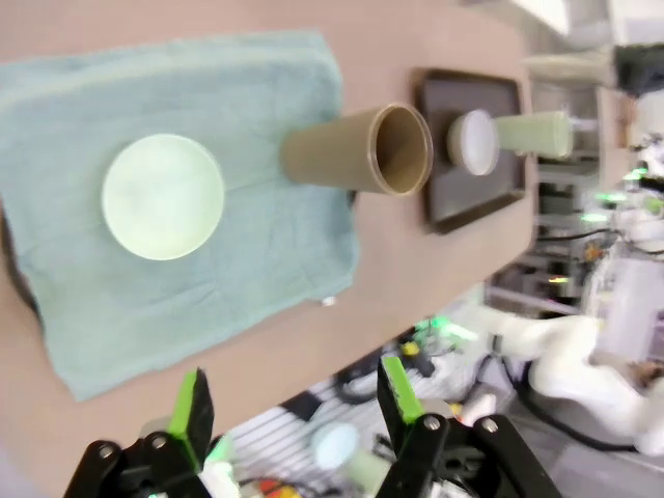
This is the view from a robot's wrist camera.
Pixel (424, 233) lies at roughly 25in from the camera.
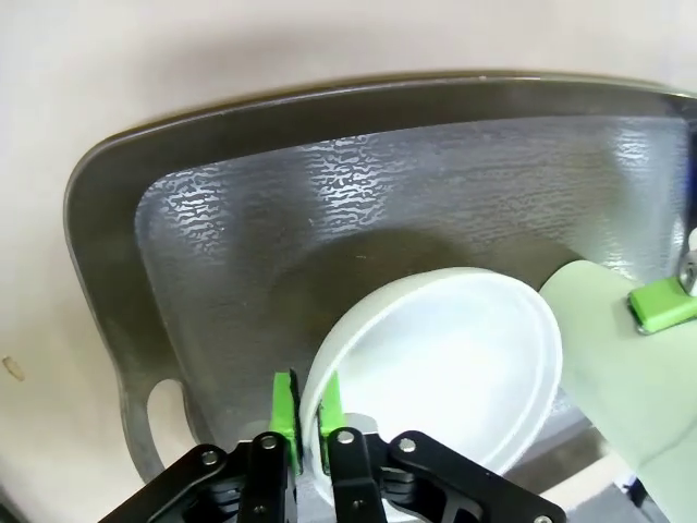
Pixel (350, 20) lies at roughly 5in from the camera.
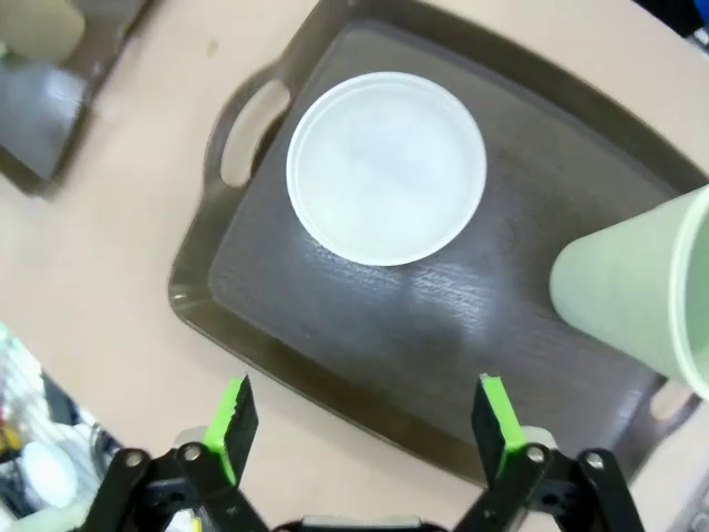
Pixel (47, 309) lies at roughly 13in from the camera.
